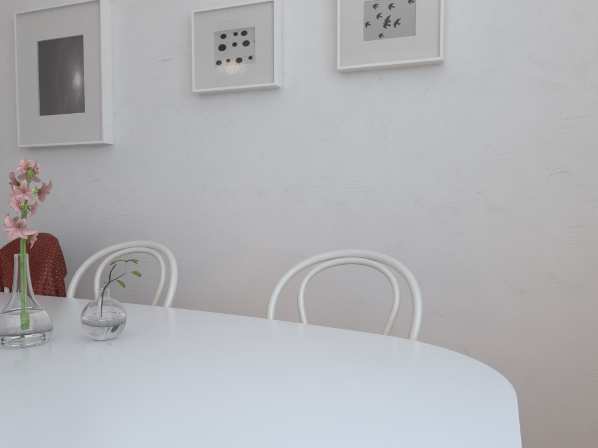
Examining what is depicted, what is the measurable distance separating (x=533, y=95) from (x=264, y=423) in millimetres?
1219

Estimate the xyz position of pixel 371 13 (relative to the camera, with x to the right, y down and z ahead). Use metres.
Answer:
(0.21, -0.65, 1.53)

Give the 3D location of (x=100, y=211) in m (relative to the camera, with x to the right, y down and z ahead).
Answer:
(-0.76, -0.08, 1.98)

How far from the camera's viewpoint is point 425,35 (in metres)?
1.48

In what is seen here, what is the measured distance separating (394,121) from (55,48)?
4.35 feet

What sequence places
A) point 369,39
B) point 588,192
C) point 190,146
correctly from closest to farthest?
1. point 588,192
2. point 369,39
3. point 190,146

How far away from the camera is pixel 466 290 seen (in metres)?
1.52

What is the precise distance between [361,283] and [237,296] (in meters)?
0.44

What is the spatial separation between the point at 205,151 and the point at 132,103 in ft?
1.18

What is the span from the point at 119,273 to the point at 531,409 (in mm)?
1471

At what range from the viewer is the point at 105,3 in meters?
1.89

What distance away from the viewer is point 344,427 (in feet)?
1.99

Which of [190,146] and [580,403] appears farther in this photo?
[190,146]

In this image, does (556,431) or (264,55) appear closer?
(556,431)

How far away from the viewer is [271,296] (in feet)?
4.27

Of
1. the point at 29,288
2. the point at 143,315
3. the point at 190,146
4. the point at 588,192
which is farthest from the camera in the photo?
the point at 190,146

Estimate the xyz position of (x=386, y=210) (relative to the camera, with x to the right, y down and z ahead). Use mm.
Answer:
(268, -70, 1587)

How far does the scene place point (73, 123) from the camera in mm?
1948

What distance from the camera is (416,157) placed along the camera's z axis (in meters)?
1.55

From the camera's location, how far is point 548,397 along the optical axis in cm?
145

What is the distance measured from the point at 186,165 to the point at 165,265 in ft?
1.58

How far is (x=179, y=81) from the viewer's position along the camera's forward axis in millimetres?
1826

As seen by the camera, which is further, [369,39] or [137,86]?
[137,86]
